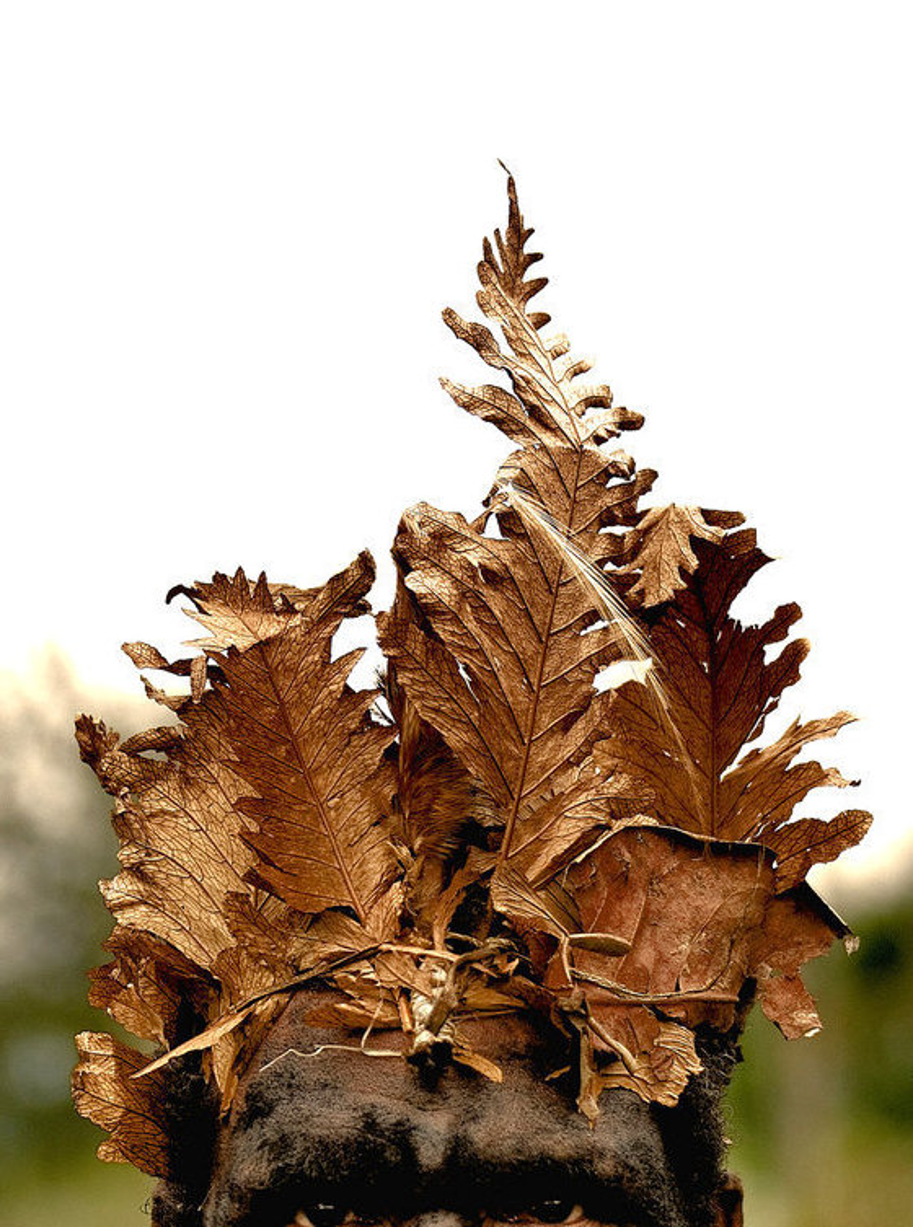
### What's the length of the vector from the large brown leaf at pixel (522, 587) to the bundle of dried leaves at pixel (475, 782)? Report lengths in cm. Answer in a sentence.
A straight line from the large brown leaf at pixel (522, 587) to the bundle of dried leaves at pixel (475, 782) would be 6.0 centimeters long.

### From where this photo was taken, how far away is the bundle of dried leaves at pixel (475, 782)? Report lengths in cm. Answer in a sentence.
The depth of the bundle of dried leaves at pixel (475, 782) is 63.8 centimeters.

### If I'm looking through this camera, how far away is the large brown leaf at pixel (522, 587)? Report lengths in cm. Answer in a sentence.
In camera coordinates, the large brown leaf at pixel (522, 587) has a depth of 62.0 centimeters.

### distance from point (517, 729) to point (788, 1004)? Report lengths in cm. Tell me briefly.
The estimated distance from point (788, 1004) to point (517, 729) is 11.2 centimeters.

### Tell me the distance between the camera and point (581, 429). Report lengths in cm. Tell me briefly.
The depth of point (581, 429) is 64.2 centimeters.

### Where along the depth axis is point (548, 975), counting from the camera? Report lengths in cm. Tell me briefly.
The image puts point (548, 975) at a depth of 60.6 centimeters.

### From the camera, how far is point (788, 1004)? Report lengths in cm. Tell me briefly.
In camera coordinates, point (788, 1004) has a depth of 63.6 centimeters.

